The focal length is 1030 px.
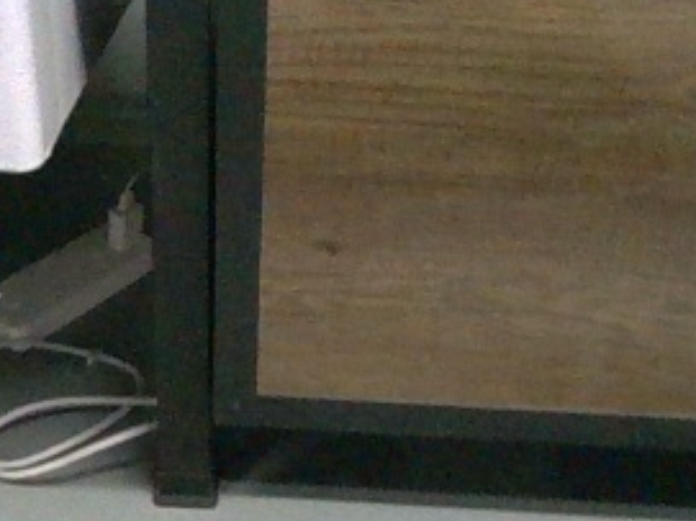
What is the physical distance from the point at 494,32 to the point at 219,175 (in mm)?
189

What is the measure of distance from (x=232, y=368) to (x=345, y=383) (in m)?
0.081

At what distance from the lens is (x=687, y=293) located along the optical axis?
693 mm

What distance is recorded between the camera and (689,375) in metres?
0.728

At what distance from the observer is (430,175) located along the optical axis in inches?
25.46

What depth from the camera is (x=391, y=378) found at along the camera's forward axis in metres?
0.731

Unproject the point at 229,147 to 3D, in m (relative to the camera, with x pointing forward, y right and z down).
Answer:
(0.638, -0.074, -0.071)

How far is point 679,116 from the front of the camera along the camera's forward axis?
62.7cm

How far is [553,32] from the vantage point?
23.53 inches

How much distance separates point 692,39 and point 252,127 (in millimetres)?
259

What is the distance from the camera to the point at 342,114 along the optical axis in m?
0.625

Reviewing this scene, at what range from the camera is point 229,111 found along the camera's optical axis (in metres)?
0.625

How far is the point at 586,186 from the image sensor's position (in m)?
0.651

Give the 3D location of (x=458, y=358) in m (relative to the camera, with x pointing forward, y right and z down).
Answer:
(0.721, 0.075, 0.068)

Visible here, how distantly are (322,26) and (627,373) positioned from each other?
325 mm

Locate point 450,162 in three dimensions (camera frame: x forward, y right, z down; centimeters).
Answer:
(64.2, 6.2, -6.0)
